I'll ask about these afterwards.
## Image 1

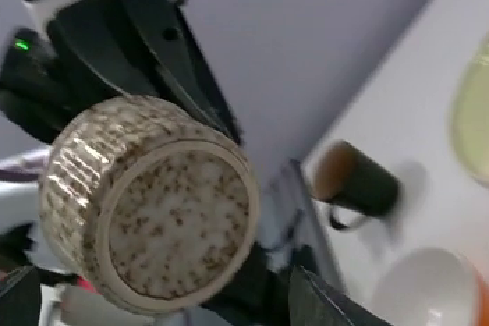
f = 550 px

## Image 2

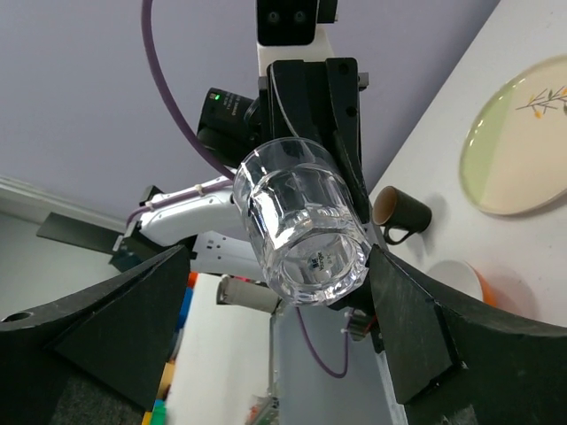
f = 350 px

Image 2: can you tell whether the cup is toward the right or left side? right
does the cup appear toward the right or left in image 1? left
